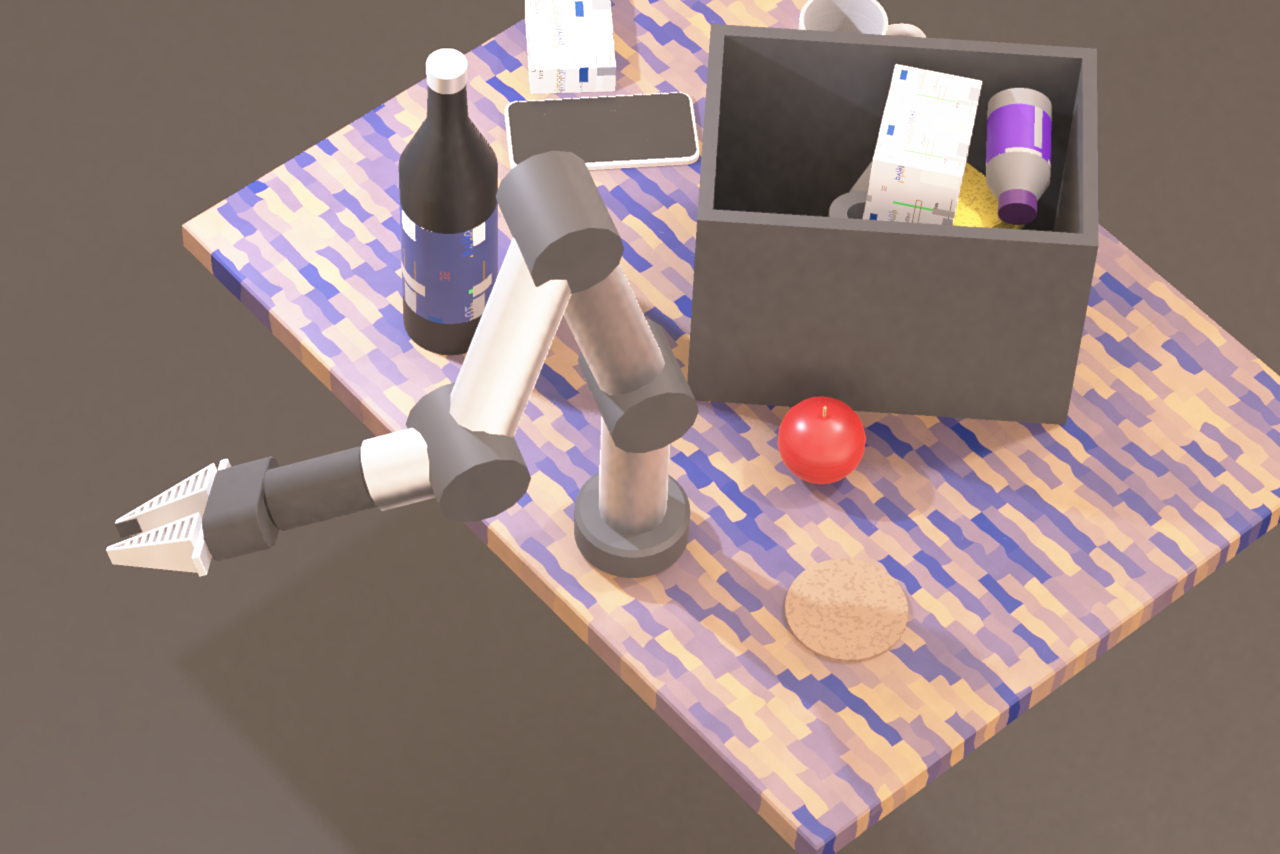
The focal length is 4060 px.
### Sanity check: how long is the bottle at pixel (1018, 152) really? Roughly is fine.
0.1 m

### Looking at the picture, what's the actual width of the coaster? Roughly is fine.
0.1 m

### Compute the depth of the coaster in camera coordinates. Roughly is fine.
3.1 m

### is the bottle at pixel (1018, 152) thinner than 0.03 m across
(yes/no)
no

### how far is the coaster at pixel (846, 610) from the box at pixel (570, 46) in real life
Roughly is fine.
0.6 m

